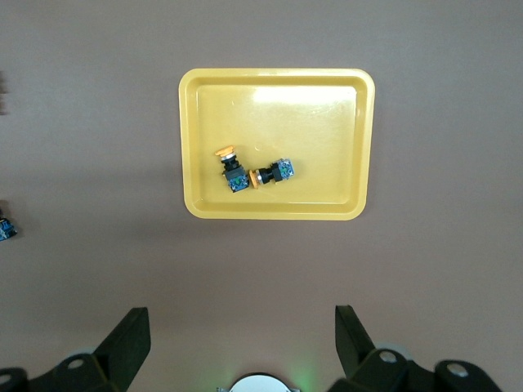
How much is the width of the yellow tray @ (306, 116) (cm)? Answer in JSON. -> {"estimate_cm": 32.9}
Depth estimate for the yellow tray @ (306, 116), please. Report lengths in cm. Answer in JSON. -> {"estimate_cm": 56.6}
